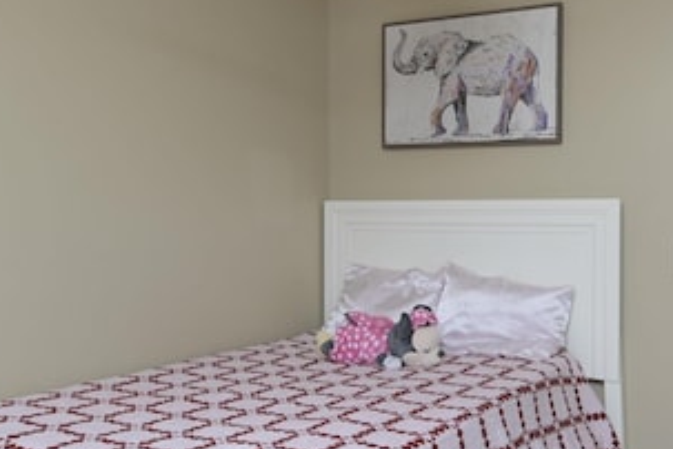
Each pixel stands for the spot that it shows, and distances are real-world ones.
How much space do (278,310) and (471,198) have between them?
3.44 ft

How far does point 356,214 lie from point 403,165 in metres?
0.34

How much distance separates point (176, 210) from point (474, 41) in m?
1.51

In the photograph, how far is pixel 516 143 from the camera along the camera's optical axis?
3.47 meters

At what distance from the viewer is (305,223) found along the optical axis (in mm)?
3969

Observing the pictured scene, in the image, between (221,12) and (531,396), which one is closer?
(531,396)

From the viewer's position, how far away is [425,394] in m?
2.56

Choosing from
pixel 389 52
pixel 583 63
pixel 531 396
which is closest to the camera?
pixel 531 396

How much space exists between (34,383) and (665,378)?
2.36 m

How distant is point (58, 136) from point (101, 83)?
0.27m

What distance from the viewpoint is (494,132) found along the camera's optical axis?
353cm

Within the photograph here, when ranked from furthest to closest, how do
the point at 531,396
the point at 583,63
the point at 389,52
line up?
the point at 389,52, the point at 583,63, the point at 531,396

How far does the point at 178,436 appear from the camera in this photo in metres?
2.14

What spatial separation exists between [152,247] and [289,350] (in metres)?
0.73

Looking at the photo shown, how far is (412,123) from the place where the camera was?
150 inches

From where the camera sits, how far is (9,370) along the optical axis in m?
2.77

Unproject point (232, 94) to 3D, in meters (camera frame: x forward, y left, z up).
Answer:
(3.58, 0.44, 0.57)

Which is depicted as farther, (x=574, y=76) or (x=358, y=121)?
(x=358, y=121)

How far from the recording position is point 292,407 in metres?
2.43

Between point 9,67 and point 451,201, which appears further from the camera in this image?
point 451,201

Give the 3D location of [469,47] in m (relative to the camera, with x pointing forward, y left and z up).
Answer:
(3.61, -0.62, 0.81)

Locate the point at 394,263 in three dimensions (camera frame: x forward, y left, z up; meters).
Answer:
(3.82, -0.29, -0.19)

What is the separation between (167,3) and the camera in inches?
130
